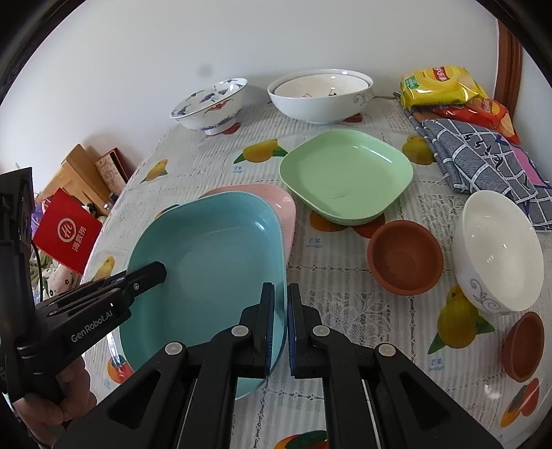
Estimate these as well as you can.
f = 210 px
In camera coordinates, the green plate seen at (345, 173) has a depth of 258 mm.
Between the point at (388, 263) and the point at (265, 363), the greater distance from the camera belongs to the point at (388, 263).
Relative to the camera, the point at (457, 197) sits at a depth of 197 mm.
Of the point at (384, 241) and the point at (216, 343), the one nearer the lens is the point at (216, 343).
Relative to the camera, the teal plate seen at (210, 273) sits at a depth of 160 mm.
Between the point at (168, 182) and the point at (430, 220), the greater distance from the camera belongs to the point at (168, 182).
Going straight from the green plate seen at (345, 173) to the teal plate seen at (210, 273) covers 202 mm.
